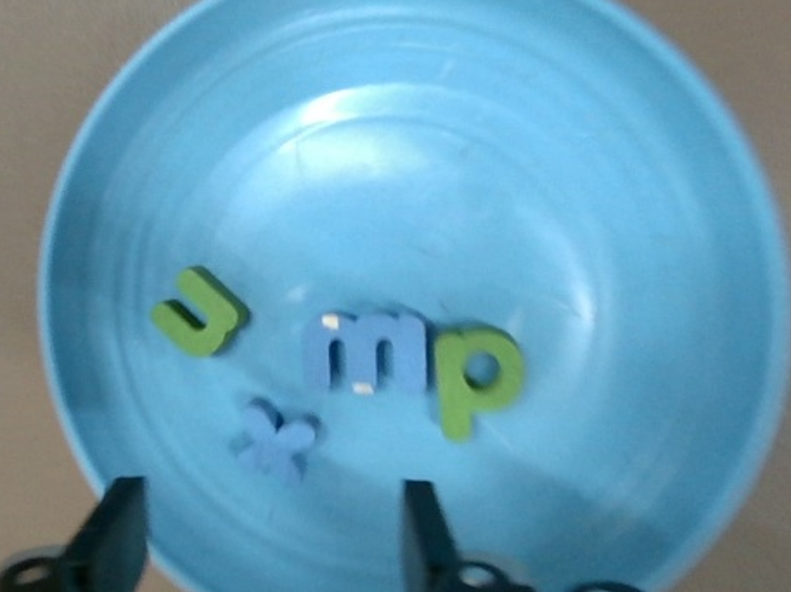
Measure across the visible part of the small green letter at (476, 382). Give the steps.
True span ≈ 2.4 cm
Edges: (439, 387), (523, 378)
Span in the image = √((523 − 439)² + (387 − 378)²) = 84 px
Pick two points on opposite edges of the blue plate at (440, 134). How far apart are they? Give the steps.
True span ≈ 19.8 cm
Edges: (50, 382), (770, 200)
Span in the image = √((770 − 50)² + (382 − 200)²) = 743 px
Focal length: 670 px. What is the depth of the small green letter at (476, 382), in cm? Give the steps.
Distance from the camera = focal length × true span / span in the image = 670 × 2.4 / 84 = 19.1 cm
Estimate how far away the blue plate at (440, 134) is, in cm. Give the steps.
Distance from the camera = focal length × true span / span in the image = 670 × 19.8 / 743 = 17.9 cm
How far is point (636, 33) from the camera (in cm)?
15.6
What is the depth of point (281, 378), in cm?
21.2
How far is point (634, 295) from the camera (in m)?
0.182
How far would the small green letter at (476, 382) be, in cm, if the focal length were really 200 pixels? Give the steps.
Distance from the camera = focal length × true span / span in the image = 200 × 2.4 / 84 = 5.7 cm
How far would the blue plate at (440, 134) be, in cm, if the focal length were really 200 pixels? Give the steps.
Distance from the camera = focal length × true span / span in the image = 200 × 19.8 / 743 = 5.3 cm
